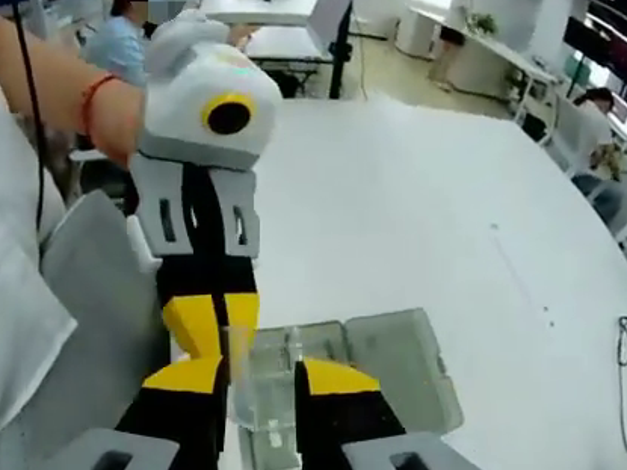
Measured from the camera, pixel <301, 303> is 405 mm away.
Seen from the camera, pixel <454, 67> lies at a depth of 3259 mm.
Ranking pixel <37, 443> and pixel <313, 26> by depth, the farther comes out as pixel <313, 26>.
Measured from the camera, pixel <420, 331> is 374 mm away.
